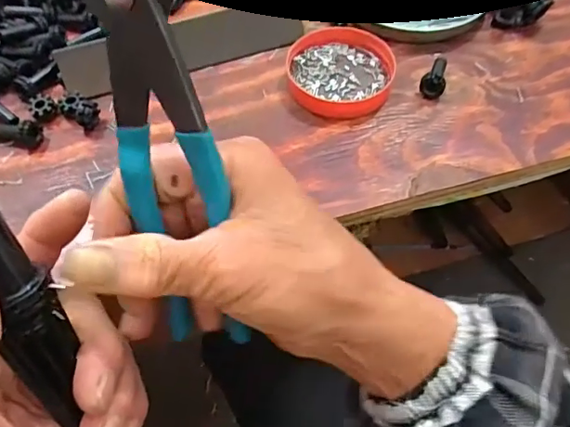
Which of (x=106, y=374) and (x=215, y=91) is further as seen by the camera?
(x=215, y=91)

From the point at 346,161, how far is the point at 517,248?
1.052m

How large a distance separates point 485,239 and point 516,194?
137mm

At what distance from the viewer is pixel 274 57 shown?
423 mm

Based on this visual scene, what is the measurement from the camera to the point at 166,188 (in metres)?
0.208

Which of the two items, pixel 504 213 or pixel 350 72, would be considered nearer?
pixel 350 72

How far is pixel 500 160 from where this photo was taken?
1.203 feet

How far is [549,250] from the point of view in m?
1.239

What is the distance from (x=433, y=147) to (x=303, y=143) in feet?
0.303

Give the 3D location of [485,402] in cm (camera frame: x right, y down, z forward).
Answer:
(7.6, 7.2, 19.9)

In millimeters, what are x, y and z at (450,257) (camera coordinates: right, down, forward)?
(390, 104, 1232)

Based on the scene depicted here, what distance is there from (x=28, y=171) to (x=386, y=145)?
25.0 cm

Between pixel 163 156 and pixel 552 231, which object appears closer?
pixel 163 156

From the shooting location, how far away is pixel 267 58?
423 mm

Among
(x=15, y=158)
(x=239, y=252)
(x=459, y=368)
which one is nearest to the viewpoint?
(x=239, y=252)

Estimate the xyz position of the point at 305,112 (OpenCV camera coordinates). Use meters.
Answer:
(0.016, -0.075, 0.391)

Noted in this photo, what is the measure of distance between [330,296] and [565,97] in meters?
0.316

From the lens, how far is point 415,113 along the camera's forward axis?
391 millimetres

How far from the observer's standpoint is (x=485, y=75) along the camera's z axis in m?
0.415

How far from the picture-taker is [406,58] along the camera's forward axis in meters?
0.425

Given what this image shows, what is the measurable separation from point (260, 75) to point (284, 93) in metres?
0.026

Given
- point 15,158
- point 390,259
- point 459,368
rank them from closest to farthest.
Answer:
point 459,368
point 15,158
point 390,259

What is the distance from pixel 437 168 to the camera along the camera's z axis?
14.14 inches
